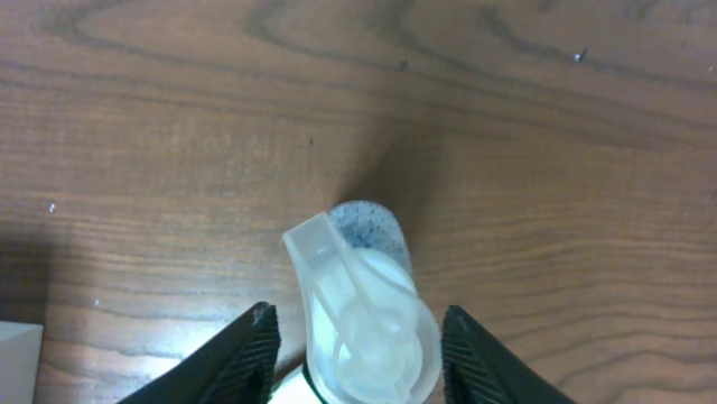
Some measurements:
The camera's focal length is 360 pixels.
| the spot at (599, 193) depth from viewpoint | 26.3 centimeters |
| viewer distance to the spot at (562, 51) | 26.5 centimeters |
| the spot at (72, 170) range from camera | 24.9 centimeters |
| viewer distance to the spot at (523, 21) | 26.4 centimeters |
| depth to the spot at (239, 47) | 25.6 centimeters |
